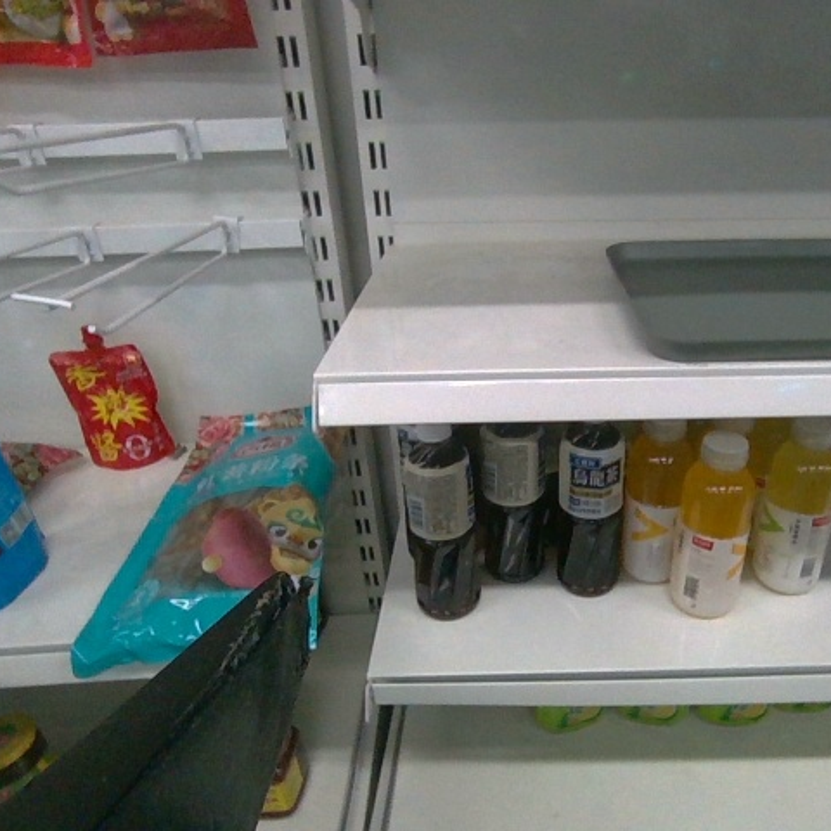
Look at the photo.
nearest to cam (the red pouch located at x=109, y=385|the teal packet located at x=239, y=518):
The teal packet.
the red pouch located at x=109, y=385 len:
0.173 m.
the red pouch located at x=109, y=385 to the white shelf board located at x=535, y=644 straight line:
0.562 m.
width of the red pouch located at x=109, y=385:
0.091 m.
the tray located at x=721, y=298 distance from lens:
0.590 m.
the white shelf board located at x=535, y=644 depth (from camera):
0.659 m.
